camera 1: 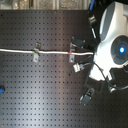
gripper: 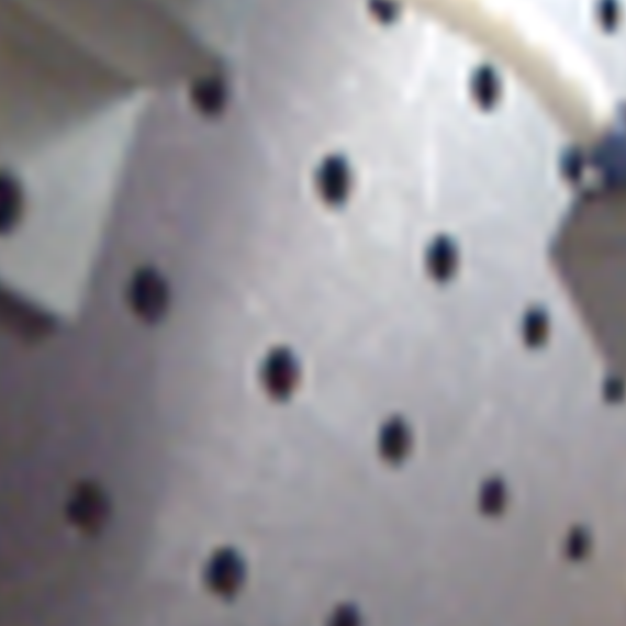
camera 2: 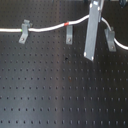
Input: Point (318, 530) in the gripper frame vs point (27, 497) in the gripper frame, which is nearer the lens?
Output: point (27, 497) in the gripper frame
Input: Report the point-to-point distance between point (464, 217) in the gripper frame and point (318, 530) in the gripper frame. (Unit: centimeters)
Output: approx. 4.7 centimetres
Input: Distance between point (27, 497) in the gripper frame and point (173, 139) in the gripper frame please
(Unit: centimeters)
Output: approx. 4.3 centimetres
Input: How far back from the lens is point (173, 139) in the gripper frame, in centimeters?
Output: approx. 16.6 centimetres
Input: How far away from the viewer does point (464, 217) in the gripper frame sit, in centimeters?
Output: approx. 19.8 centimetres
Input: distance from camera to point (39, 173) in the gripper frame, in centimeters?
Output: approx. 15.1 centimetres
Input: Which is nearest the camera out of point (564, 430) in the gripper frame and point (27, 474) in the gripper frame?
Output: point (27, 474) in the gripper frame
